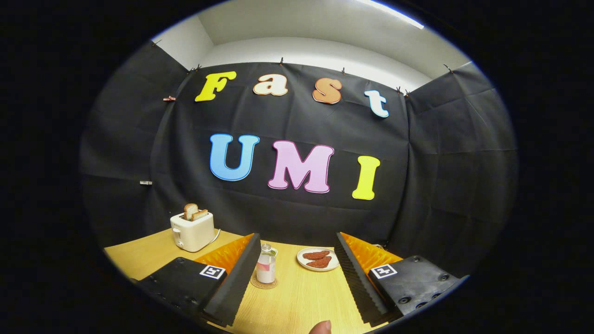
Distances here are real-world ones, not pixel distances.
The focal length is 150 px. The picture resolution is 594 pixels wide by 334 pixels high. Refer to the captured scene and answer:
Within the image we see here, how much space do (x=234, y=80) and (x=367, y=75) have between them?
1136mm

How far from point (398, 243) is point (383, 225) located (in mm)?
195

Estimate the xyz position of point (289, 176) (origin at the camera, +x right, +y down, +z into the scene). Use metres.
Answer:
(-0.064, 0.019, 0.826)

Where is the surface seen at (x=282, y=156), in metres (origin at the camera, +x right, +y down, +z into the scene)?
(-0.105, -0.104, 0.829)

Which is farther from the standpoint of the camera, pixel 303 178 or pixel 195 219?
pixel 303 178

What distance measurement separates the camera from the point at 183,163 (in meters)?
0.798

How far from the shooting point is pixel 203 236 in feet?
1.658

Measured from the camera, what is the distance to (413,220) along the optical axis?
0.723 m

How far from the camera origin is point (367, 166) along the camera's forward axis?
0.854 meters

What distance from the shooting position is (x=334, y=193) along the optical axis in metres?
0.834

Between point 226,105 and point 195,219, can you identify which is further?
point 226,105

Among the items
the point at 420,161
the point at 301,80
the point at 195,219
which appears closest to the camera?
the point at 195,219

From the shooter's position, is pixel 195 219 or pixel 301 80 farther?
pixel 301 80

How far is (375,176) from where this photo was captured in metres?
0.853

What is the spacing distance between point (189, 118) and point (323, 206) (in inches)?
44.94

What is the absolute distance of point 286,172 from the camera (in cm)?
82.7

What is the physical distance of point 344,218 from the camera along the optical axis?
82.8cm

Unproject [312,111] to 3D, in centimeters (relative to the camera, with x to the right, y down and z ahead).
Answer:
(6.8, -43.5, 86.1)

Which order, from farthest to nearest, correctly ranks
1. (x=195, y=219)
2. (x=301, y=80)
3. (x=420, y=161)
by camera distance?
(x=301, y=80), (x=420, y=161), (x=195, y=219)

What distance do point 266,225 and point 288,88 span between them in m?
0.998

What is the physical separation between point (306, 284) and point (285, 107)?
1010 millimetres

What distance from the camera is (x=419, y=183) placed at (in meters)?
0.765

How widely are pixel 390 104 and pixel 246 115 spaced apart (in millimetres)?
1050
